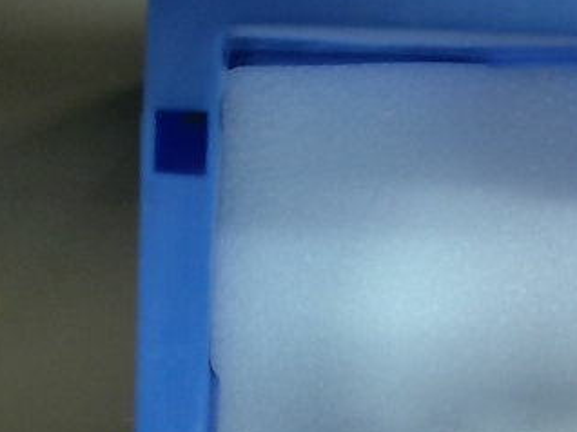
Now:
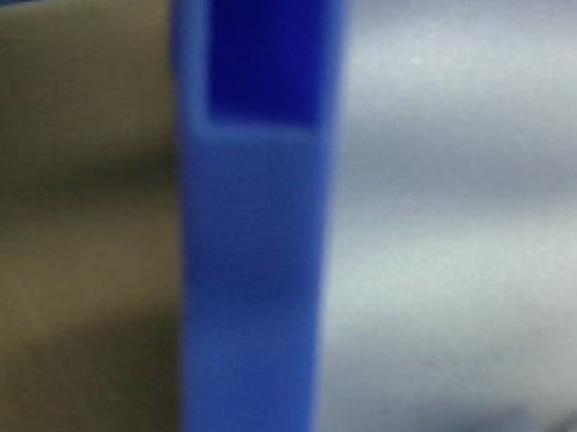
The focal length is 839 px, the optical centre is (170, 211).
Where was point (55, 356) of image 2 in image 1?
out of view
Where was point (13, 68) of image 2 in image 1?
out of view
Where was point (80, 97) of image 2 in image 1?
out of view
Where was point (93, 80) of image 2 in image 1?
out of view
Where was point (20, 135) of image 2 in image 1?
out of view
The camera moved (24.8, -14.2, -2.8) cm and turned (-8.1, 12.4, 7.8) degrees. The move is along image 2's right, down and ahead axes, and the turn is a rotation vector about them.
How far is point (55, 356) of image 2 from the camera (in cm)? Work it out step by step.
Match in image 1: out of view, so can't triangulate
Depth by eye ≈ 31.6 cm
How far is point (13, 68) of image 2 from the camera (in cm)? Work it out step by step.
Match in image 1: out of view, so can't triangulate
Depth by eye ≈ 28.3 cm
